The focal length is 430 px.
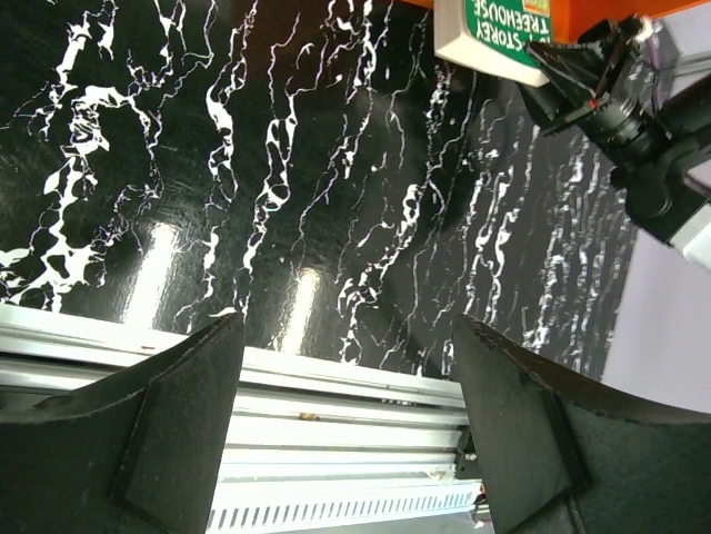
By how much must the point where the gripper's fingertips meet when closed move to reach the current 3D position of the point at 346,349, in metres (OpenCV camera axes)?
(-0.009, 0.061, 0.291)

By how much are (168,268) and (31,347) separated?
10.2 cm

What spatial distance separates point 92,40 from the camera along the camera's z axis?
0.29 meters

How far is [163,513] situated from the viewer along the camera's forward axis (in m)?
0.09

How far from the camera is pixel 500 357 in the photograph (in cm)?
10.6

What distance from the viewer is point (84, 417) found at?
6.3 centimetres

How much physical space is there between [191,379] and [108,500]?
0.03 metres

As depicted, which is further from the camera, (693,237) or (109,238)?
(693,237)

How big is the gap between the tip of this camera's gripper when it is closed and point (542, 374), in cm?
7.0

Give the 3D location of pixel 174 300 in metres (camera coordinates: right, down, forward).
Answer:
(-0.142, 0.023, 0.337)

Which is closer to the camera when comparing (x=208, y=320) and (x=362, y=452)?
(x=208, y=320)

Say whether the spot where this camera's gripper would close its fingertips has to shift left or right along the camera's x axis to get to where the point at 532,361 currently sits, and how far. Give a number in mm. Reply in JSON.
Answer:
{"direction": "right", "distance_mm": 44}

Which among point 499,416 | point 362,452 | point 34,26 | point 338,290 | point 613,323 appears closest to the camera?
point 499,416

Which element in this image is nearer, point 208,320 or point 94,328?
point 94,328

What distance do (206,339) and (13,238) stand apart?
0.24m

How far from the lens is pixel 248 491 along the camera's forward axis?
391 mm

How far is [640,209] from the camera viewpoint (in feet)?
1.44

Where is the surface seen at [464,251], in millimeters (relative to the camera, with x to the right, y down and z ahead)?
(132, -23, 529)

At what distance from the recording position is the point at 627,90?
432mm

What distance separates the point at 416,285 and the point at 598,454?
424 mm

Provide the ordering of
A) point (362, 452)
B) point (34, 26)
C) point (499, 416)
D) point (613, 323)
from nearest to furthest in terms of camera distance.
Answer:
1. point (499, 416)
2. point (34, 26)
3. point (362, 452)
4. point (613, 323)

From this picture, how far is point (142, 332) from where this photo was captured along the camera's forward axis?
32.6 centimetres

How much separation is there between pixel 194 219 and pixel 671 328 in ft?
2.65

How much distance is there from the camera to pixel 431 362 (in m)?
0.52

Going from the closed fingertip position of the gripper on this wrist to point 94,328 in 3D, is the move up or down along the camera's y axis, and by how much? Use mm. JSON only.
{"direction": "down", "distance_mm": 22}

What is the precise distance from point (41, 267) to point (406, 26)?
389mm

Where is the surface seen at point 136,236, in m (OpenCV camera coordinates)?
(-0.162, -0.025, 0.316)
